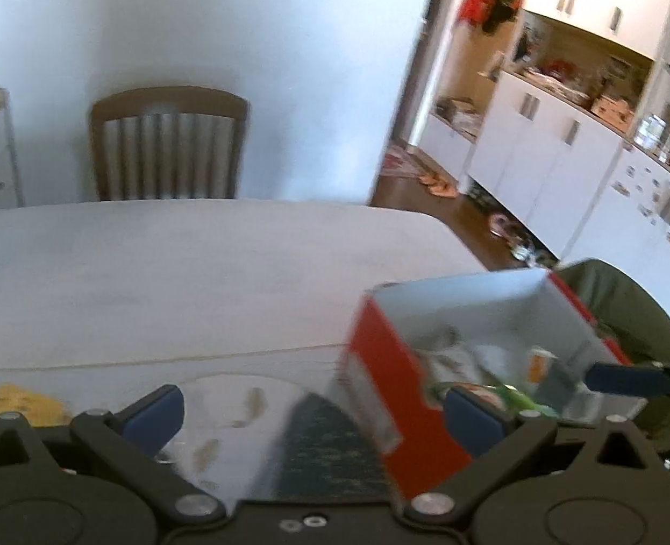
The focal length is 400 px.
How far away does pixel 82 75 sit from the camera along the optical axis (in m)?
0.880

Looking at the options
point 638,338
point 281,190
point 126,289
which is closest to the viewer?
point 126,289

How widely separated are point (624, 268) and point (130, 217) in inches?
79.83

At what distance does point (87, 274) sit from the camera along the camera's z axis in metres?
0.417

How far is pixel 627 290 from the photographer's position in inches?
27.19

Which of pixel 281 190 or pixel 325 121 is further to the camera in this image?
pixel 281 190

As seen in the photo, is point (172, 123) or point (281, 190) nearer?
point (172, 123)

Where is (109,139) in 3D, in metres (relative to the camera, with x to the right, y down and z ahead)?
(-0.614, -0.376, 0.941)

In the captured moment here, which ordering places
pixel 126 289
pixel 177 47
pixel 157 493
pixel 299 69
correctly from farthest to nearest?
1. pixel 299 69
2. pixel 177 47
3. pixel 126 289
4. pixel 157 493

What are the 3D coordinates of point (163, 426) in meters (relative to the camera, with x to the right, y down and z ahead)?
(-0.055, 0.049, 0.113)

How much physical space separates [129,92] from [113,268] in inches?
27.22

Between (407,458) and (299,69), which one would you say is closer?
(407,458)

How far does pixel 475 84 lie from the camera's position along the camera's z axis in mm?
2717

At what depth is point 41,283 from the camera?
1.270ft

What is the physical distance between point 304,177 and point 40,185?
913 mm

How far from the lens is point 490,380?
40.6 centimetres

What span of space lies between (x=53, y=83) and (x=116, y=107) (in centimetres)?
26.6

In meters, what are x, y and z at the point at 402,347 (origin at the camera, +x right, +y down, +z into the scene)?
(0.051, 0.057, 0.300)

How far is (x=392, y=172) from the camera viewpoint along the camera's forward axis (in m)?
2.728

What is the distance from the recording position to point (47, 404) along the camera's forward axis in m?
0.256

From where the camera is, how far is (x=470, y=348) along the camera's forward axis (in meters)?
0.462

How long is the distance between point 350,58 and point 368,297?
1.077m

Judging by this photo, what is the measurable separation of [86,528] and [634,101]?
2535 millimetres
